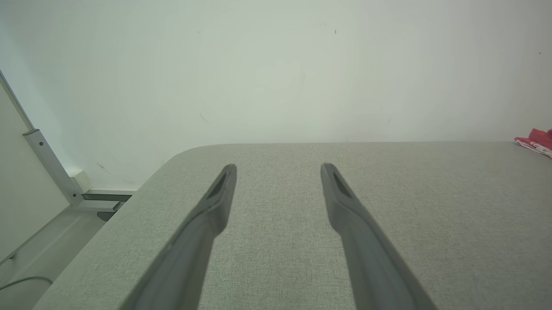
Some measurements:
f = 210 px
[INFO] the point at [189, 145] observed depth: 73.4 cm.
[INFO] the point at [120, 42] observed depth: 59.0 cm.
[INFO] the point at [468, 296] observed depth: 20.7 cm.
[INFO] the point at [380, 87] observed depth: 60.0 cm.
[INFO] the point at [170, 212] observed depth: 33.6 cm.
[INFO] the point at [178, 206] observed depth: 34.9 cm.
